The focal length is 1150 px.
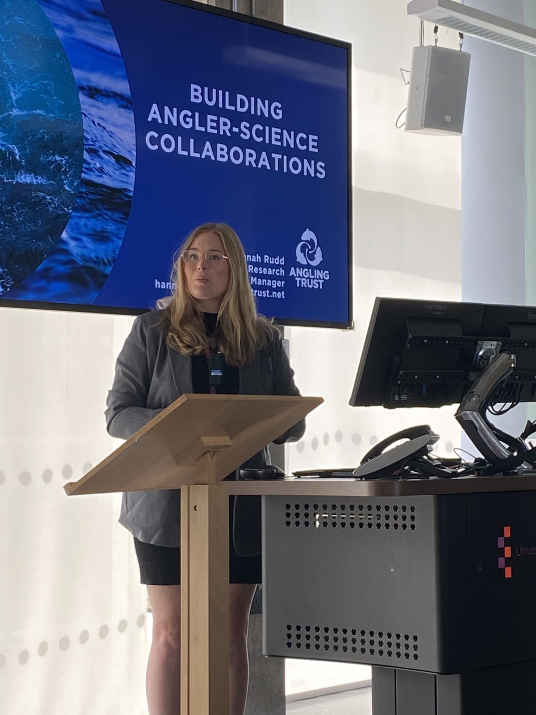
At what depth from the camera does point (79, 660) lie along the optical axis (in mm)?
3850

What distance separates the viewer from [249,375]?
319cm

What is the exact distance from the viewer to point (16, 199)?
3543mm

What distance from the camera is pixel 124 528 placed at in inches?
154

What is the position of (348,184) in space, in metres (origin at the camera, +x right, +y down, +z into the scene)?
(0.32, -0.67, 4.53)

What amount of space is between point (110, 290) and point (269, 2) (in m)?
1.40

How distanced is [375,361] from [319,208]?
5.81 feet

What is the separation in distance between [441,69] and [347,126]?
0.53 meters

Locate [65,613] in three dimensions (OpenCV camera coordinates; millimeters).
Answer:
(-676, 853, 3819)

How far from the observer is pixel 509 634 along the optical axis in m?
2.64

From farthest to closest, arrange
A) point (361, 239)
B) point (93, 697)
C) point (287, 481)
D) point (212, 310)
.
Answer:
point (361, 239)
point (93, 697)
point (212, 310)
point (287, 481)

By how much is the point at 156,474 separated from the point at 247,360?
126 cm

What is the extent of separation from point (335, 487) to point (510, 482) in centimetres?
44

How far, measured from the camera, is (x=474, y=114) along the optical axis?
6.26 metres

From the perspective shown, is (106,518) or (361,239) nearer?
(106,518)

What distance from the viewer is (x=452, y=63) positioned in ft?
15.7

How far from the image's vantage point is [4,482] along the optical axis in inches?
145

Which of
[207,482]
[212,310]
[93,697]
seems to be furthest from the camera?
[93,697]

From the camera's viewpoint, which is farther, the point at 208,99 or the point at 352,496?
the point at 208,99

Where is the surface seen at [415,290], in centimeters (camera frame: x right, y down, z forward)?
(67, -30, 523)

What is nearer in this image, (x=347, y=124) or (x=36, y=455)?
(x=36, y=455)

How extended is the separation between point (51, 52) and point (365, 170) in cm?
179

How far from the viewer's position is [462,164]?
6.19 m
